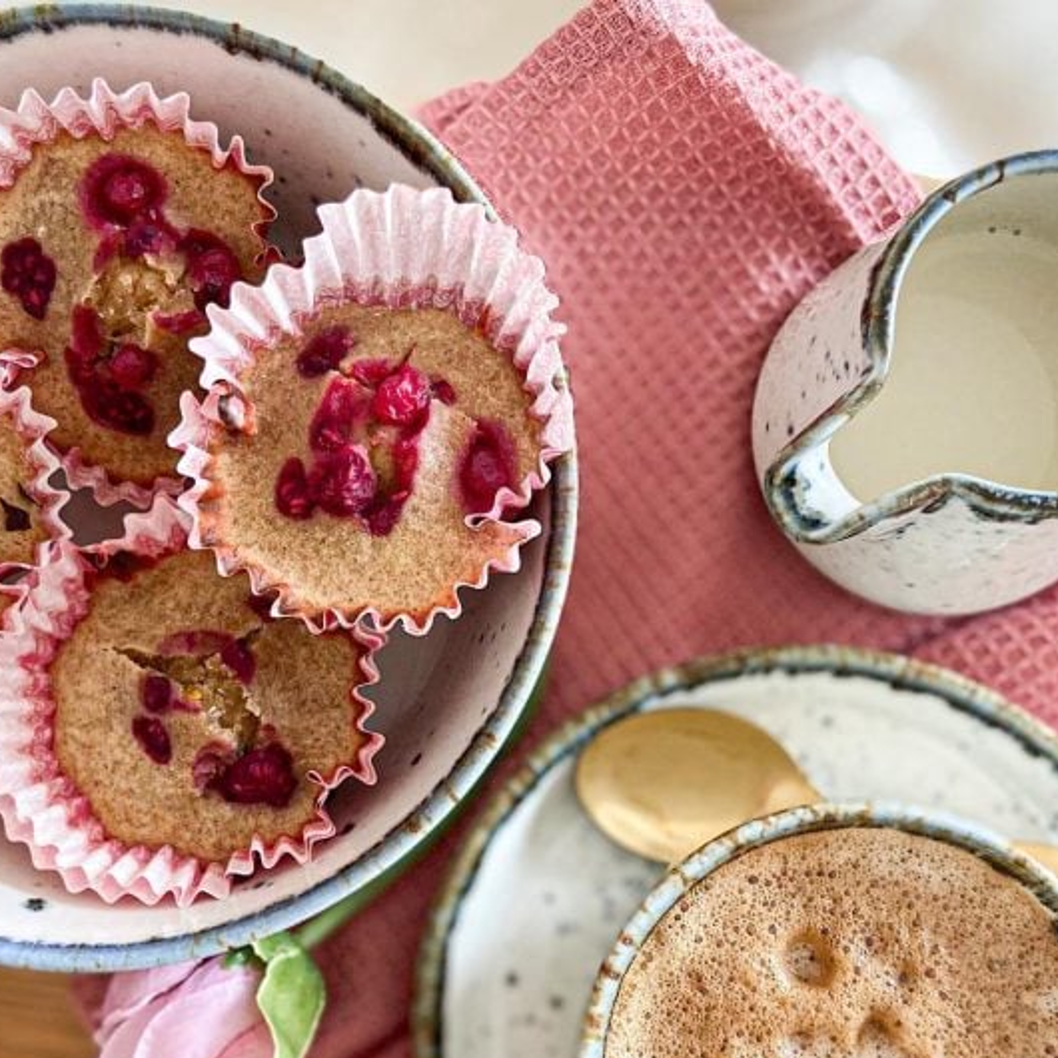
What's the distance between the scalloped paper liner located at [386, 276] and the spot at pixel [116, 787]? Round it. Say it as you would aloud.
Nine centimetres
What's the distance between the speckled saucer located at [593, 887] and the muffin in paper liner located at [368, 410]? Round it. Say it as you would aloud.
Ten centimetres
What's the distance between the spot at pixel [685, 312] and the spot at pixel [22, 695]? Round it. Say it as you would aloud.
Thirteen centimetres
